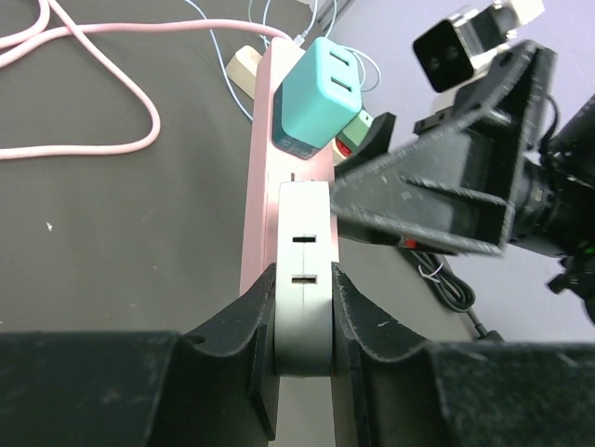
<question>depth of the spot at (20, 254) relative to the white block at (305, 279), how much more
Measure in meters. Round it.</question>
<answer>0.13</answer>
<question>depth of the spot at (231, 250) relative to the spot at (216, 328), how much more
Measure in meters. Round it.</question>
<answer>0.26</answer>
<question>depth of the spot at (442, 20) relative to the spot at (292, 356), how much more
Measure in meters. Round it.</question>
<answer>0.13</answer>
